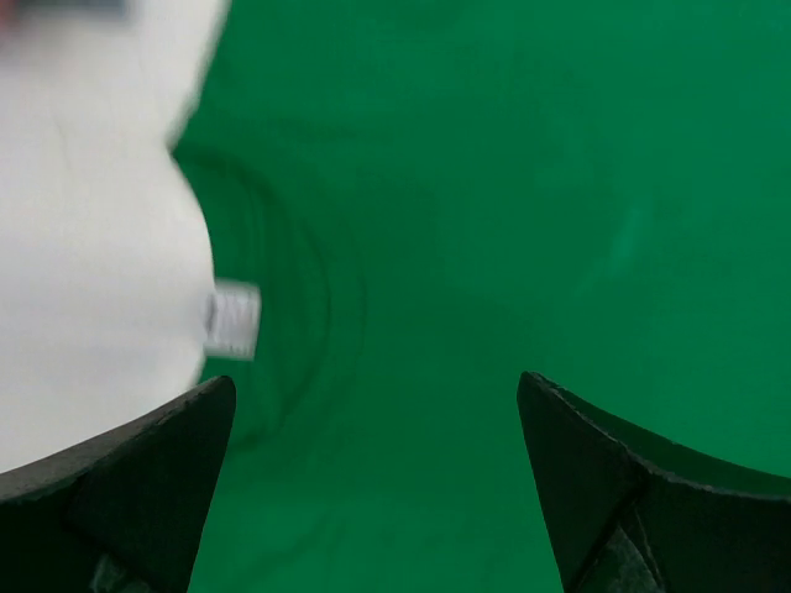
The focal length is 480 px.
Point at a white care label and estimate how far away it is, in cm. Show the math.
Location: (235, 303)
Edge pixels: (228, 356), (237, 283)
Apparent span = √((237 - 228)² + (356 - 283)²) = 74 px
True span ≈ 3.9 cm
Depth = focal length × true span / apparent span = 480 × 3.9 / 74 = 25.3 cm
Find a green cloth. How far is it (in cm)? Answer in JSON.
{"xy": [467, 194], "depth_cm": 27.3}
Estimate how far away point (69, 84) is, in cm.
23.7
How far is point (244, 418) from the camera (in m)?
0.26
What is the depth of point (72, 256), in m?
0.24
